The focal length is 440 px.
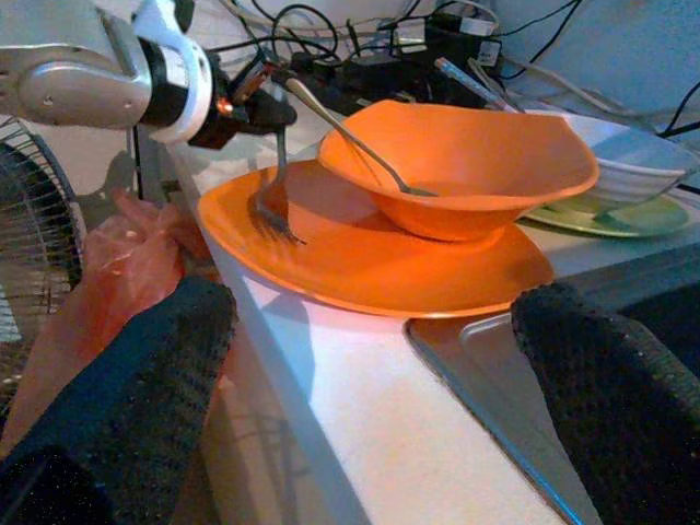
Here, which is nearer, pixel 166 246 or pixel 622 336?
pixel 622 336

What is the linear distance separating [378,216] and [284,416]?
158 millimetres

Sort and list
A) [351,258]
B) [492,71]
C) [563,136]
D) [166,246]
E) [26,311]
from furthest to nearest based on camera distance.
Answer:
[492,71] > [26,311] > [166,246] > [563,136] > [351,258]

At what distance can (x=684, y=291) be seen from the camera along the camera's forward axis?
0.326 meters

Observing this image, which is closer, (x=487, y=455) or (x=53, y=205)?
(x=487, y=455)

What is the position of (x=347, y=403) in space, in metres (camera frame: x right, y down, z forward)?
(-0.001, 0.065, 0.194)

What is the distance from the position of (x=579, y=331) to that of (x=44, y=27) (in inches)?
9.89

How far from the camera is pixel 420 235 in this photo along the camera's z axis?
0.304 m

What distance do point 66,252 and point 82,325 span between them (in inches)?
7.03

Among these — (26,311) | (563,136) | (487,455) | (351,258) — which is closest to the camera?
(487,455)

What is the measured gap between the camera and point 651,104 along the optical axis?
52.3 cm

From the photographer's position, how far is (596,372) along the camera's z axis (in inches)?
2.87

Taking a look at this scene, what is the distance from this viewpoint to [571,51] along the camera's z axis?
605mm

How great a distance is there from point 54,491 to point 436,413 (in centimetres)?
16.7

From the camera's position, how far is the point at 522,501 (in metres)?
0.165

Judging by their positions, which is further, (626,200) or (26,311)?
(26,311)

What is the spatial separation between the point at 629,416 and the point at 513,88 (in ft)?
2.376

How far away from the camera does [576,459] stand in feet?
0.255

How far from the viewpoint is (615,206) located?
0.353 metres

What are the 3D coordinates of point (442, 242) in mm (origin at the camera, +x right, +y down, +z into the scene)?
(65, -10, 304)

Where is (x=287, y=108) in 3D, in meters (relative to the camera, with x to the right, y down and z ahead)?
(-0.046, -0.110, 0.327)

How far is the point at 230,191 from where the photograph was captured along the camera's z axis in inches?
12.10

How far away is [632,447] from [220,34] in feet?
2.530
